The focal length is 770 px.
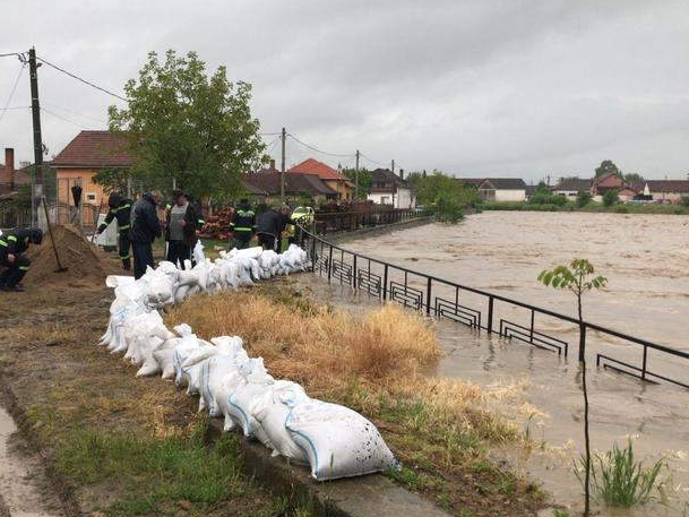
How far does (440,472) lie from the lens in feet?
13.7

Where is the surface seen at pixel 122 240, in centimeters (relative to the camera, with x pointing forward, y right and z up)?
(1355, -394, 32)

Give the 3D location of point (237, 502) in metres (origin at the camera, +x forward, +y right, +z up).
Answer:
(3.86, -0.54, -1.23)

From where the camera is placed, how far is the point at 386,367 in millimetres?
6718

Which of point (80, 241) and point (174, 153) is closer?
point (80, 241)

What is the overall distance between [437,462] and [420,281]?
15845 millimetres

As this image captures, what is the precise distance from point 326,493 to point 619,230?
55290 millimetres

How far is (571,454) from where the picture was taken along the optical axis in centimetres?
522

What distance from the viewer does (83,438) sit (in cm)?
452

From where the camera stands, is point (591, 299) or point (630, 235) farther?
point (630, 235)

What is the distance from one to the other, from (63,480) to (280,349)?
3.13 m

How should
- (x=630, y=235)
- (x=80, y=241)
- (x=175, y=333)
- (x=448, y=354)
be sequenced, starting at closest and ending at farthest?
1. (x=175, y=333)
2. (x=448, y=354)
3. (x=80, y=241)
4. (x=630, y=235)

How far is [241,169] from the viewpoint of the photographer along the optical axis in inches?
1165

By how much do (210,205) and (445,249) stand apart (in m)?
10.9

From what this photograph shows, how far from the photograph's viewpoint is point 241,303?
8.66m

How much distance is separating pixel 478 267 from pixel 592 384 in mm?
17857

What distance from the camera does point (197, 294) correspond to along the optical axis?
33.0ft

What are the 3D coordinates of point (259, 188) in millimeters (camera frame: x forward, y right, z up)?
(69997, -7706, 6367)

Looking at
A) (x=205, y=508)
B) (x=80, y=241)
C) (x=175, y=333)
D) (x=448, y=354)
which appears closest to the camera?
(x=205, y=508)

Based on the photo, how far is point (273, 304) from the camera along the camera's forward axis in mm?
10046

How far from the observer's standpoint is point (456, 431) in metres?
4.97

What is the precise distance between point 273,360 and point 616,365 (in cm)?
540

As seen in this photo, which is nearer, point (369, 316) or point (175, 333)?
point (175, 333)
